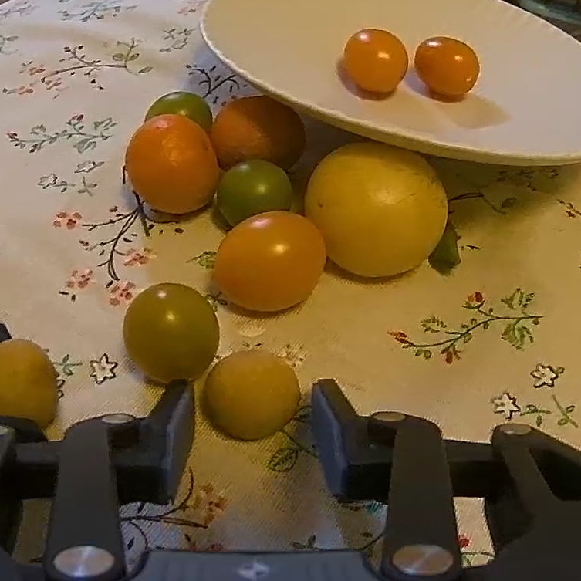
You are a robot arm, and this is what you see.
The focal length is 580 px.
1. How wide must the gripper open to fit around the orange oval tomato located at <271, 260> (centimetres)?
Probably around 3.3 centimetres.
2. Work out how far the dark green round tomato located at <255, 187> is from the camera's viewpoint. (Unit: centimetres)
Looks like 20.4 centimetres.
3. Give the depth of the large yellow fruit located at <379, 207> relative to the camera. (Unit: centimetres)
18.3 centimetres from the camera.
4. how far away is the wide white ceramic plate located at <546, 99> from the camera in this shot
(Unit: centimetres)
Around 25.1 centimetres.
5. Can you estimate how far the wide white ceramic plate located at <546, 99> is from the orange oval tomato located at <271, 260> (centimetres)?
roughly 17.8 centimetres
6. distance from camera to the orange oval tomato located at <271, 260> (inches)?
It's roughly 6.9 inches from the lens.
